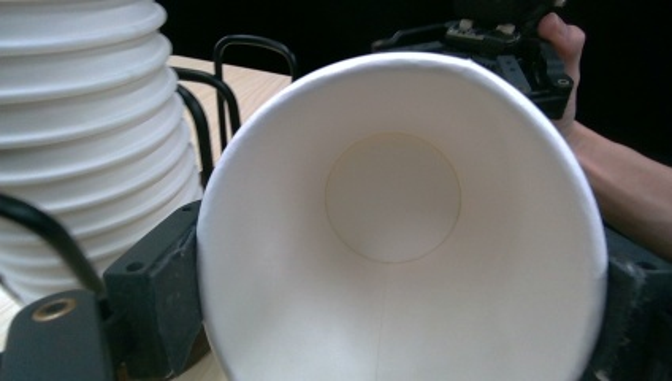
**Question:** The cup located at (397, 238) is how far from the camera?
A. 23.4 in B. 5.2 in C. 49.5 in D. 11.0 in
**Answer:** B.

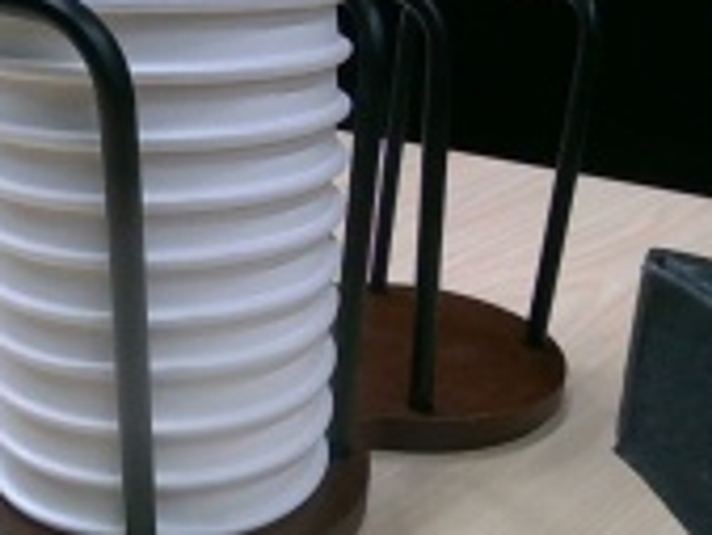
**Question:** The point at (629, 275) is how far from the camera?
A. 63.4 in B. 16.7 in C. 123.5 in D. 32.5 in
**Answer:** B.

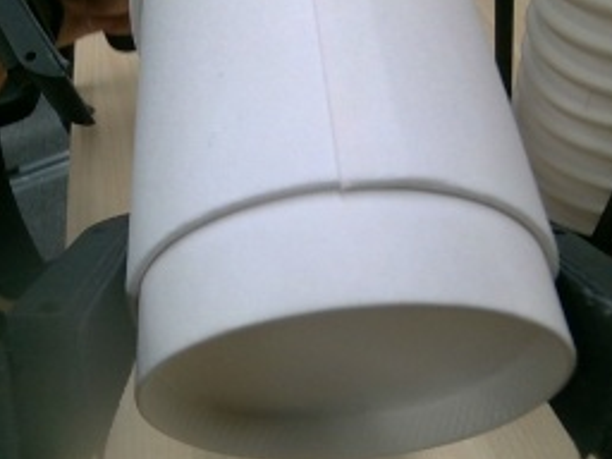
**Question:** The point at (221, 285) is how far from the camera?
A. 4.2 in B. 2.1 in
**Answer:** B.

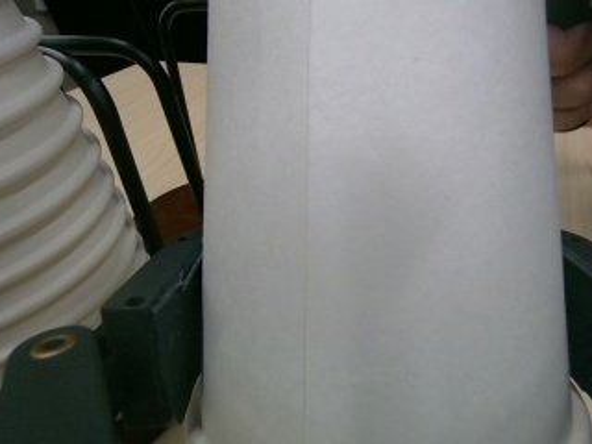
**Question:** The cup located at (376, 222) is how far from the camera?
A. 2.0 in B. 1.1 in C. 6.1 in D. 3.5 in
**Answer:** A.

